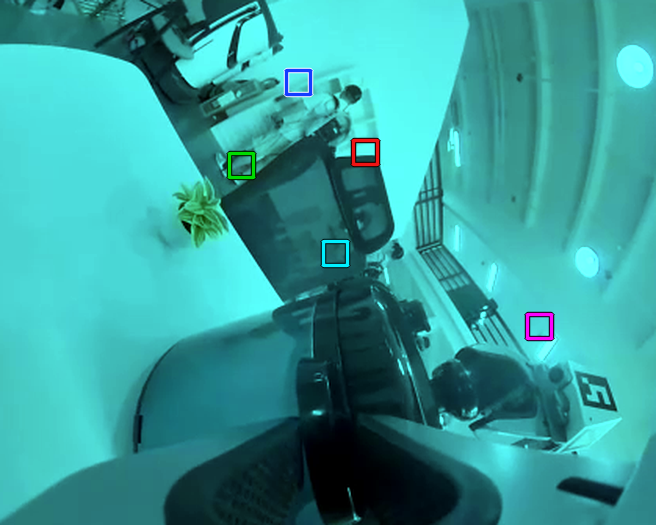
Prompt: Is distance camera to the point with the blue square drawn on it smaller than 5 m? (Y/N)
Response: Y

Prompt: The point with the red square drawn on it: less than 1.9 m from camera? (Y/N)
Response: N

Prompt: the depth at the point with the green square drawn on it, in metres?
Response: 2.63 m

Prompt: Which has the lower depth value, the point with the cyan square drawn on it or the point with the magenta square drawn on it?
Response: the point with the cyan square drawn on it

